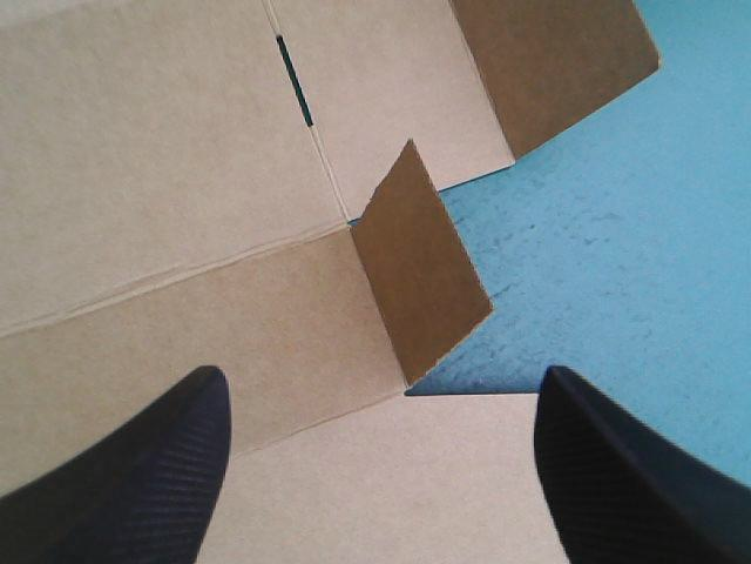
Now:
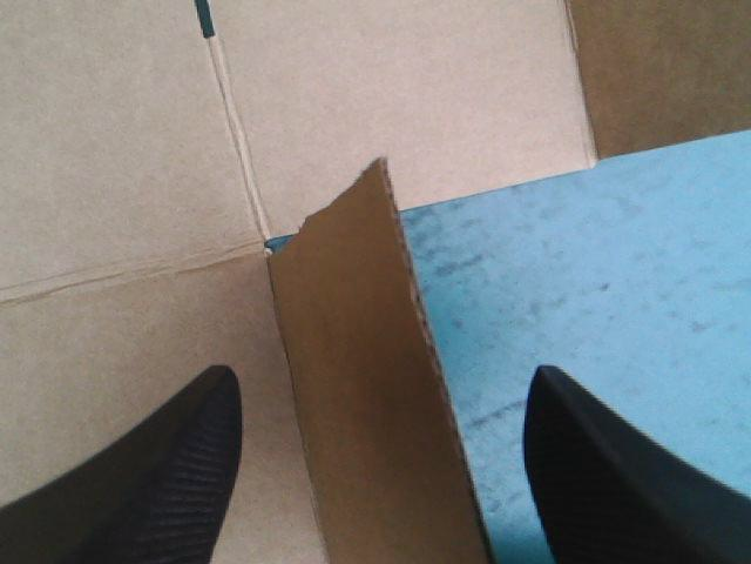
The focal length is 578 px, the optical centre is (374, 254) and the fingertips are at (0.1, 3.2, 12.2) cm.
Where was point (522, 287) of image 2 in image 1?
[488, 231]
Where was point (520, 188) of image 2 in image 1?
[478, 180]
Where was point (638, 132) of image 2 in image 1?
[529, 139]
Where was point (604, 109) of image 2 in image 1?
[513, 133]
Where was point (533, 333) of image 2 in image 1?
[498, 255]
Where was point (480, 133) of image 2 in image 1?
[452, 155]
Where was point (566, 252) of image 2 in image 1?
[508, 210]
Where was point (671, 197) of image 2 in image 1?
[559, 176]
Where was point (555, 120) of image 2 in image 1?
[489, 143]
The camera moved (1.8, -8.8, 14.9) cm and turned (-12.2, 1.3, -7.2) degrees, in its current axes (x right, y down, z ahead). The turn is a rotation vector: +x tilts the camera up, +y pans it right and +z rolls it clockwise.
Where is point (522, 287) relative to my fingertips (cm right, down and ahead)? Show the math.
Match in image 1: (488, 231)
Lens distortion: small
With the camera's turn undone = (488, 231) rotated by (12.2, -1.3, 7.2) degrees = (487, 120)
Disparity in y = 120 − 287 = -167 px
Pixels from centre = 120 − 254 = -134 px
Depth = (focal length × move down − pixels from centre × move ahead) / disparity = (578 × (-8.8) − (-134) × 14.9) / (-167) = (-5086.4 − (-1996.6)) / (-167) = -3089.8 / (-167) = 18.5 cm
Right of the camera = (x − centre x) × depth / focal length = (522 − 374) × 18.5 / 578 = 4.7 cm
Down from the camera = (y − centre y) × depth / focal length = (287 − 254) × 18.5 / 578 = 1.1 cm
From the fingertips = (right, down, depth) − fingertips = (4.7, 1.1, 18.5) − (0.1, 3.2, 12.2) = (4.6, -2.1, 6.3) cm
Between the fingers? no
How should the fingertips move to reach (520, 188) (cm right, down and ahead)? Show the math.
Match in image 1: (478, 180)
Lens distortion: small
With the camera's turn undone = (478, 180) rotated by (12.2, -1.3, 7.2) degrees = (486, 64)
Disparity in y = 64 − 188 = -124 px
Pixels from centre = 64 − 254 = -190 px
Depth = (focal length × move down − pixels from centre × move ahead) / disparity = (578 × (-8.8) − (-190) × 14.9) / (-124) = (-5086.4 − (-2831)) / (-124) = -2255.4 / (-124) = 18.2 cm
Right of the camera = (x − centre x) × depth / focal length = (520 − 374) × 18.2 / 578 = 4.6 cm
Down from the camera = (y − centre y) × depth / focal length = (188 − 254) × 18.2 / 578 = -2.1 cm
From the fingertips = (right, down, depth) − fingertips = (4.6, -2.1, 18.2) − (0.1, 3.2, 12.2) = (4.5, -5.3, 6.0) cm
Between the fingers? no
